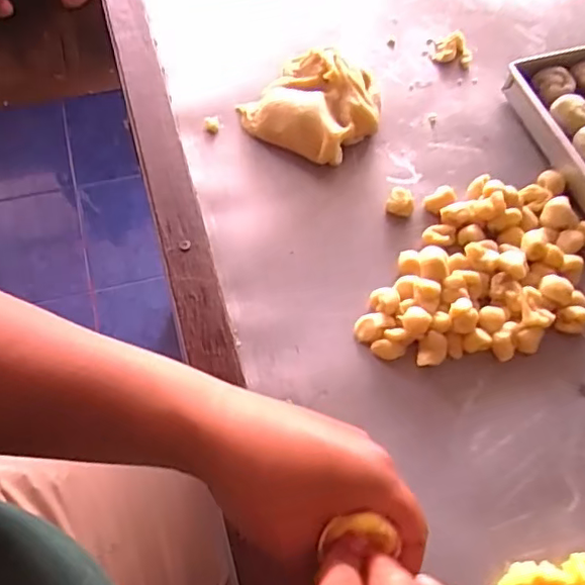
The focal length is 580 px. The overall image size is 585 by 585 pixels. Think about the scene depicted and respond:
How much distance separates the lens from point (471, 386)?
1.430ft

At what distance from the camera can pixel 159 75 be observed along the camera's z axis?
0.560m

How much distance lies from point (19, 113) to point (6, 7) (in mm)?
328

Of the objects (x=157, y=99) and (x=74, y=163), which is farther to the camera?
(x=74, y=163)

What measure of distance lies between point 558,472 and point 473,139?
0.308m

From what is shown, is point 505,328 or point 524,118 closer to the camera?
point 505,328

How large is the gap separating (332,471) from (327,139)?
1.018 feet

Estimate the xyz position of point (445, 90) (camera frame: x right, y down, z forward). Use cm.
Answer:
(15.1, -19.9, 58.8)

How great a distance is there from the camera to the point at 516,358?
0.447 meters

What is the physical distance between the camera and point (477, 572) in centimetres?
37.0

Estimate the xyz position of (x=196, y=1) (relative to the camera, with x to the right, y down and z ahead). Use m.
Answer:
(-0.105, -0.316, 0.642)

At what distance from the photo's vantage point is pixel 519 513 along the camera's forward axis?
392 millimetres

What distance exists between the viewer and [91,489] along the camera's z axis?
44.0 centimetres

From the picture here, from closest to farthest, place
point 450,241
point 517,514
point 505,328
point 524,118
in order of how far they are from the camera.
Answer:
point 517,514
point 505,328
point 450,241
point 524,118

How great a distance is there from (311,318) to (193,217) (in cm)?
13.0

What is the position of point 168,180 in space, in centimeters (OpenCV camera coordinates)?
(-10.5, -9.5, 49.3)

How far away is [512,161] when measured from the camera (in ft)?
1.793

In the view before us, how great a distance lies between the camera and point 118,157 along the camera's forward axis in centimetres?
138.7

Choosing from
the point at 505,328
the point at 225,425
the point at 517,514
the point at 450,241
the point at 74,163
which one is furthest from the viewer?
the point at 74,163

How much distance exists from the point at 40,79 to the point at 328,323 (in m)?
1.327

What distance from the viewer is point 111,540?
42.5 centimetres

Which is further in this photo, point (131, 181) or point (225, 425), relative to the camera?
point (131, 181)
